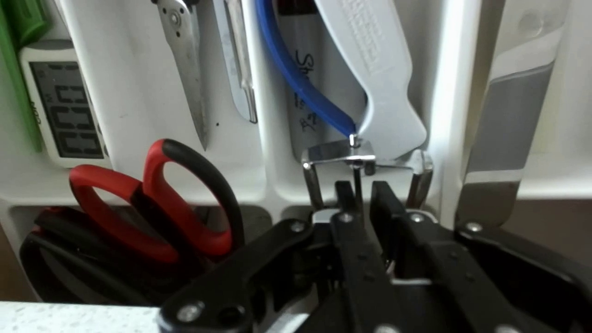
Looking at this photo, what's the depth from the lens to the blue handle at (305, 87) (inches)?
7.0 inches from the camera.
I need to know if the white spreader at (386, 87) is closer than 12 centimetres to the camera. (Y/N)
N
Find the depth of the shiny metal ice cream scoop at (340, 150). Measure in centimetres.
I'd say 16.5 centimetres.
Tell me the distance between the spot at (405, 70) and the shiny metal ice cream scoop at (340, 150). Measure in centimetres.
Roughly 5.0 centimetres in a straight line.
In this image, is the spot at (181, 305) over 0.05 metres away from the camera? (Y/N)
Y
